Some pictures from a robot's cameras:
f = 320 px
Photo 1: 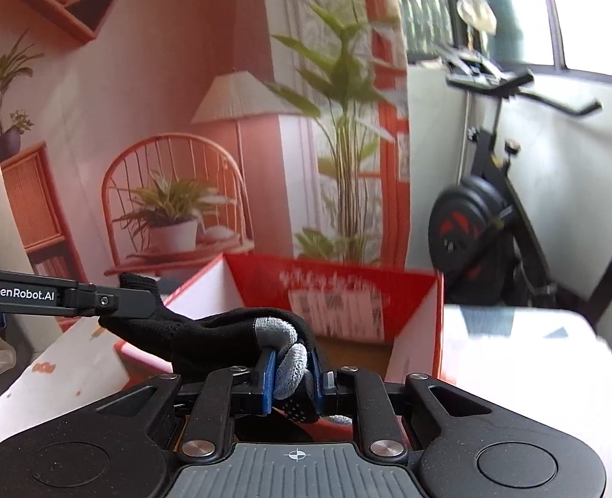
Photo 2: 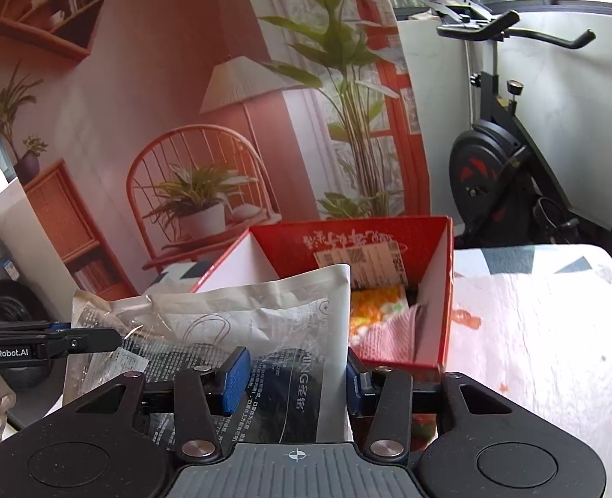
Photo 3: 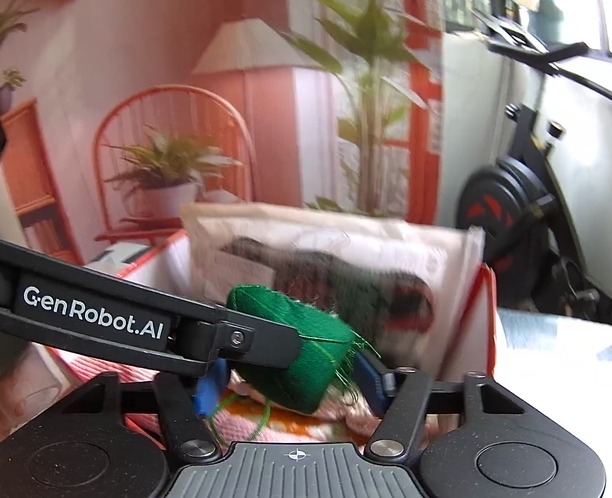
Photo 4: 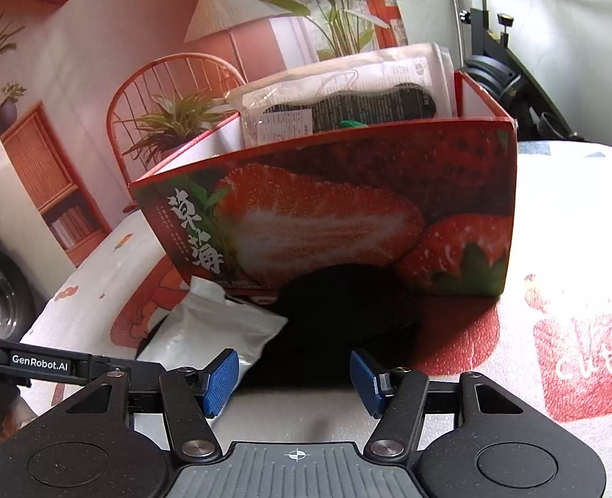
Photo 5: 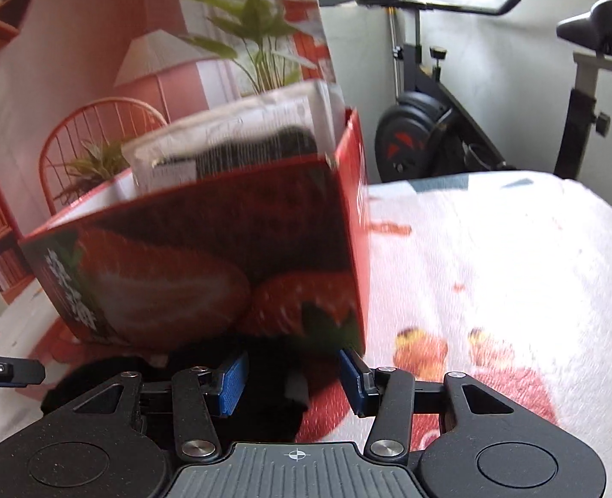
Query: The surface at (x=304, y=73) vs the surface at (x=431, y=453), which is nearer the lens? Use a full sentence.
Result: For the surface at (x=304, y=73) versus the surface at (x=431, y=453), closer to the camera is the surface at (x=431, y=453).
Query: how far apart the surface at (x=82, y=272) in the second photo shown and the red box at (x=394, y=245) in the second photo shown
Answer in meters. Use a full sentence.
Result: The straight-line distance between the surface at (x=82, y=272) in the second photo shown and the red box at (x=394, y=245) in the second photo shown is 0.99 m.
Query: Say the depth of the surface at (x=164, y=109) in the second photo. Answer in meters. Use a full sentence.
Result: The image puts the surface at (x=164, y=109) in the second photo at a depth of 0.75 m.
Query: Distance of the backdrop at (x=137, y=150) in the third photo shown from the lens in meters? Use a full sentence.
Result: From where the picture was taken, the backdrop at (x=137, y=150) in the third photo shown is about 0.68 m away.
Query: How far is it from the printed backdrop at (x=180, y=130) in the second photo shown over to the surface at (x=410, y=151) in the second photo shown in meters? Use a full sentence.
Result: The distance from the printed backdrop at (x=180, y=130) in the second photo shown to the surface at (x=410, y=151) in the second photo shown is 0.68 m.
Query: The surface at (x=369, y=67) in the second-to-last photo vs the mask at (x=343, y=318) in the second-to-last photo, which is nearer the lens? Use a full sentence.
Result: Between the surface at (x=369, y=67) in the second-to-last photo and the mask at (x=343, y=318) in the second-to-last photo, the one that comes first in depth is the mask at (x=343, y=318) in the second-to-last photo.
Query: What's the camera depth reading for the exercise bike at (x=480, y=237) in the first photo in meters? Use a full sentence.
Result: Looking through the camera, the exercise bike at (x=480, y=237) in the first photo is about 0.96 m away.
